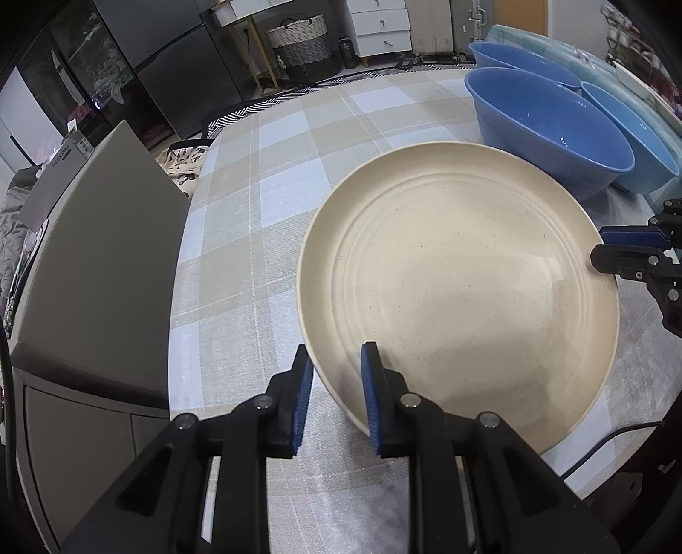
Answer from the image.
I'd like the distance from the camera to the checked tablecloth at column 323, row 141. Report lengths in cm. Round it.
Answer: approx. 28 centimetres
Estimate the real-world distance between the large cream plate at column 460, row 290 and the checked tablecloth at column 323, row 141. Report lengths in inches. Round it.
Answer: approx. 9 inches
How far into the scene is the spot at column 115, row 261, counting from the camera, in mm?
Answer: approx. 264 millimetres
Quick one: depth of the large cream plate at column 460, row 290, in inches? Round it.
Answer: approx. 6 inches
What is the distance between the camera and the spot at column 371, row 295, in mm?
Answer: approx. 146 millimetres
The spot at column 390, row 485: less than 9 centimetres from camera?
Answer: no
